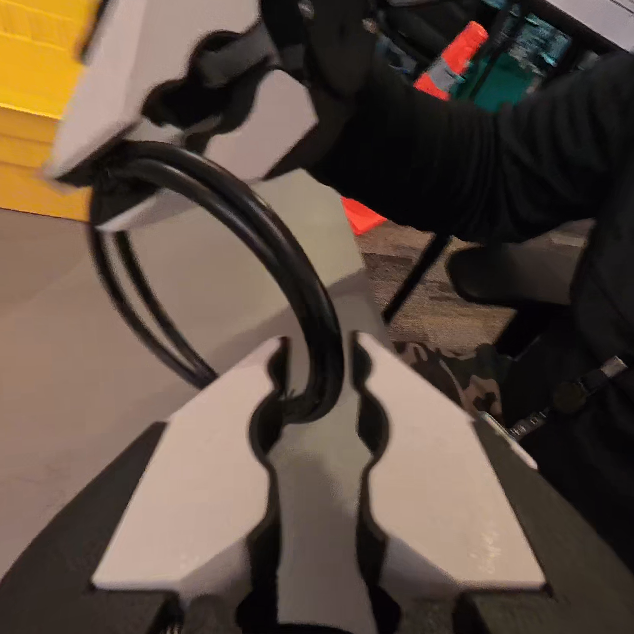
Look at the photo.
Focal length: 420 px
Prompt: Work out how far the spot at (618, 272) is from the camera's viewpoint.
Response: approximately 335 mm

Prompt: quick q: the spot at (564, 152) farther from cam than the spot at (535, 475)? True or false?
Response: true

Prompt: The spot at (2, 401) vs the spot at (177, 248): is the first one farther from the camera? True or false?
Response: false

